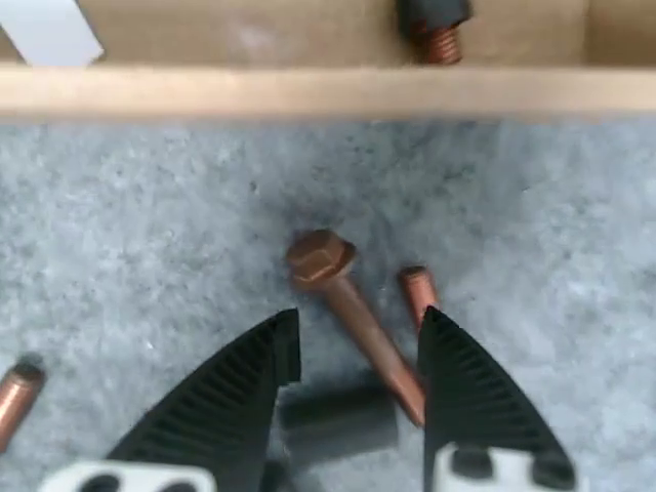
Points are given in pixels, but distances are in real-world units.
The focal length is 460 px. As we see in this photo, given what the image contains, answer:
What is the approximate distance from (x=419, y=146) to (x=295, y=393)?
84 mm

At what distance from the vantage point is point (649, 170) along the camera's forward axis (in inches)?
5.91

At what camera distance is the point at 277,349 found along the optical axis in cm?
11.5

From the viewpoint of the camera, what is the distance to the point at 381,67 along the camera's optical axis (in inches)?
5.02

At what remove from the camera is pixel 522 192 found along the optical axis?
0.14 metres

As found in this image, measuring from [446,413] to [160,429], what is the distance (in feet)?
0.18

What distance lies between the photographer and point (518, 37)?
13.3cm

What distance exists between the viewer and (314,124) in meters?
0.13

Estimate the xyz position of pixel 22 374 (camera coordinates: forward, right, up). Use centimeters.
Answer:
(12.4, -8.1, -3.4)

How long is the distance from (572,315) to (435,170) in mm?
71

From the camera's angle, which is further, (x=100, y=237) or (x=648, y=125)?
(x=648, y=125)

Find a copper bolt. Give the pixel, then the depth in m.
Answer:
[320,256], 0.121 m

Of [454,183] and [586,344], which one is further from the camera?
[586,344]

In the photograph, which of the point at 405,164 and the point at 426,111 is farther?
the point at 405,164

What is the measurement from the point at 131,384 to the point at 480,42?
140 mm

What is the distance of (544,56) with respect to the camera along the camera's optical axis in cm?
13.5

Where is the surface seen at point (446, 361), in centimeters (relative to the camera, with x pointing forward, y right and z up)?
(10.6, 2.7, -2.6)

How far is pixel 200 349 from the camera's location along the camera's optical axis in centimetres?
13.7
